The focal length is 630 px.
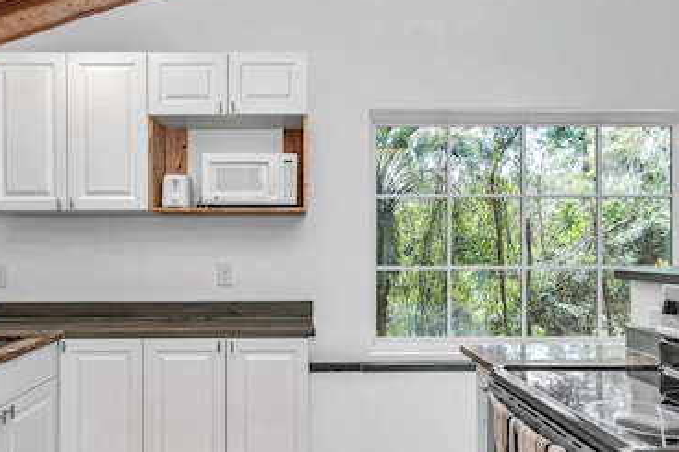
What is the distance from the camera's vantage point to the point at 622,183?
11.4 feet

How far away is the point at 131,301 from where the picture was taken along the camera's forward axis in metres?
3.20

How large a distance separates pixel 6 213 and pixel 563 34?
2966mm

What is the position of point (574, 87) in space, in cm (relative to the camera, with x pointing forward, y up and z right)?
(335, 71, 121)

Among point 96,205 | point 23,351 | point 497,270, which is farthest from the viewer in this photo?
point 497,270

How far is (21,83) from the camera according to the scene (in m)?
2.88

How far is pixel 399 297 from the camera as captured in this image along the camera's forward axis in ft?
11.1

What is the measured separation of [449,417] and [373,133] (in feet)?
4.99

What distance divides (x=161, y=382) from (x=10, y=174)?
1.22 m

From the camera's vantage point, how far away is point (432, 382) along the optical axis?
3256mm

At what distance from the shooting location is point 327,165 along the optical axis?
10.7 feet

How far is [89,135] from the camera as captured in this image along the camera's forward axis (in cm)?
289

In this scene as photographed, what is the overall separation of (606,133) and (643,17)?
606mm

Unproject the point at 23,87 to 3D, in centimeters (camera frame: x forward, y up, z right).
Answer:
(288, 65, -149)

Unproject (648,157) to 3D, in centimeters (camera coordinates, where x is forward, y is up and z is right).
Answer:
(349, 36, 164)

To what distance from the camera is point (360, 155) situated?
3258mm

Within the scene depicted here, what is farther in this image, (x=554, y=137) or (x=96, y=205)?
(x=554, y=137)

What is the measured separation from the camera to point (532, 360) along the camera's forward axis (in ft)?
6.51

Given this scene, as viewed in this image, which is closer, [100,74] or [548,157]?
[100,74]

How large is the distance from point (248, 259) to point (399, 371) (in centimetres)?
97

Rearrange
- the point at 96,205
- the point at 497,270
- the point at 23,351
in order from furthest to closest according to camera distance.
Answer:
the point at 497,270 → the point at 96,205 → the point at 23,351

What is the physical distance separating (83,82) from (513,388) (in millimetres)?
2319

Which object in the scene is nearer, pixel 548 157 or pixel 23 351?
pixel 23 351
